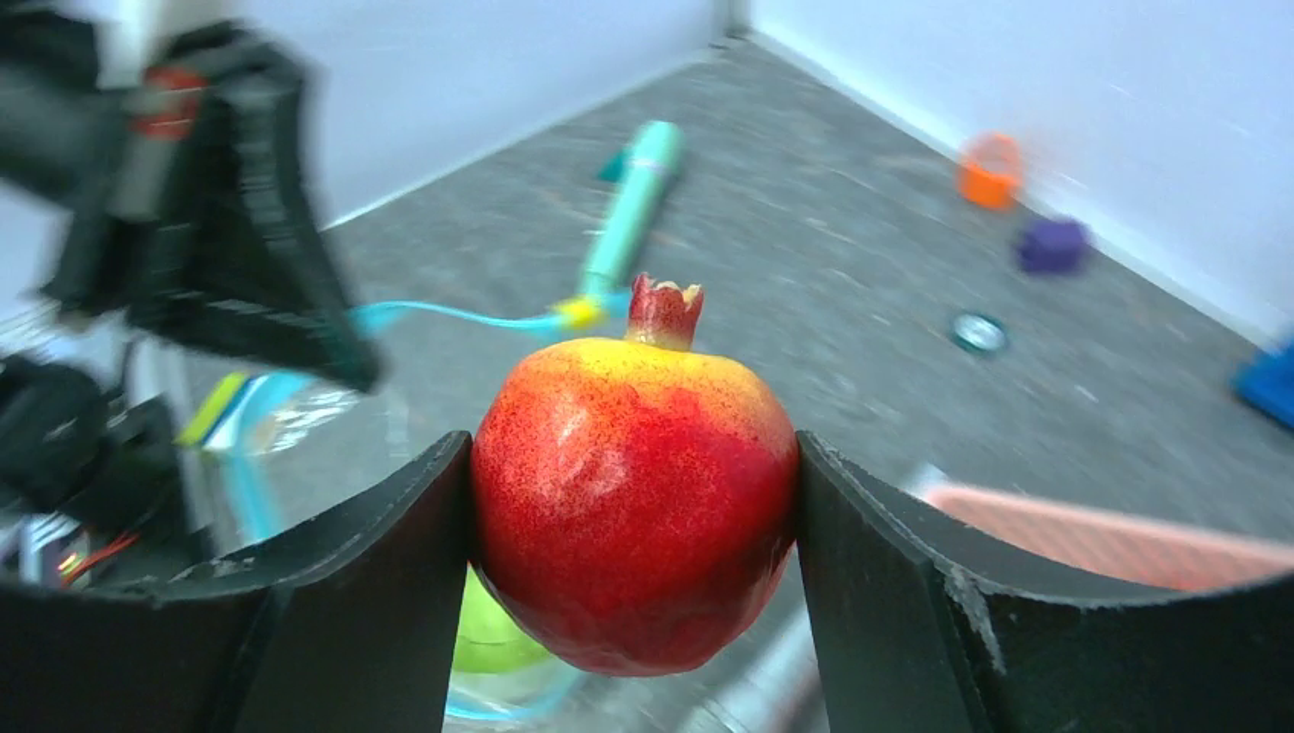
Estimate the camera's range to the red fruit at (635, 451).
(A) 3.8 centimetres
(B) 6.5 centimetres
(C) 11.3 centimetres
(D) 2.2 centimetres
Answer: (C)
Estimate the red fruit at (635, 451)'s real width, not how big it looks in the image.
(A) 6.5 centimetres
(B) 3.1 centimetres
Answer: (A)
